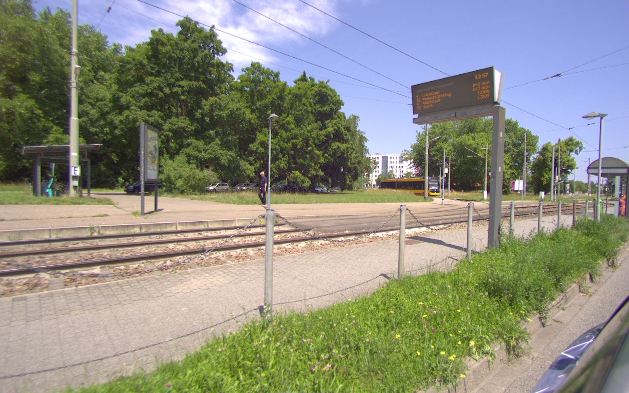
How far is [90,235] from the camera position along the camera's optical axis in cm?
843

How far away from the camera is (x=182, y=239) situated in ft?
26.0

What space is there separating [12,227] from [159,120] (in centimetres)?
2067

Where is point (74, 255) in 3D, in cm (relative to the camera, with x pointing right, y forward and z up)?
(-461, 634, -117)

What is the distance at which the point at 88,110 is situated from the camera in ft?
90.0

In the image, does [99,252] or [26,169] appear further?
[26,169]

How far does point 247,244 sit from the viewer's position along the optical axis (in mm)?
7358

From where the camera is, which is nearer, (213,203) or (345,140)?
(213,203)

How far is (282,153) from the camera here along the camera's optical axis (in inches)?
1335

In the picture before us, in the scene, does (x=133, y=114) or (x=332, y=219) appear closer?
(x=332, y=219)

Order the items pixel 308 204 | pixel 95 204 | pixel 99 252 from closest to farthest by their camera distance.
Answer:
pixel 99 252 < pixel 95 204 < pixel 308 204

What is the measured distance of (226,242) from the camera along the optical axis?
26.4 ft

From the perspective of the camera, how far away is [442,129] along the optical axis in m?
72.5

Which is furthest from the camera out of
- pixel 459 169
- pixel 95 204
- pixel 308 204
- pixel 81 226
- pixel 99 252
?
pixel 459 169

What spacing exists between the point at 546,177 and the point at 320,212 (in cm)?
7419

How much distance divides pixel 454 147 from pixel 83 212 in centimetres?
7211

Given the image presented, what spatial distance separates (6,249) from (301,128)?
32394mm

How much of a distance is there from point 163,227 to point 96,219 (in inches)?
77.1

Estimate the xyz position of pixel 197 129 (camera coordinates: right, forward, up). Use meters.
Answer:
(-10.11, 29.04, 5.43)

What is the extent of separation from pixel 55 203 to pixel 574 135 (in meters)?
88.7

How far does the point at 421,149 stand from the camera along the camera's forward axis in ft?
260

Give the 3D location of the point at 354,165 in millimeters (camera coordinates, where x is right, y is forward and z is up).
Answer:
(7267, 53669, 4279)

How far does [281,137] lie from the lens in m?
33.4
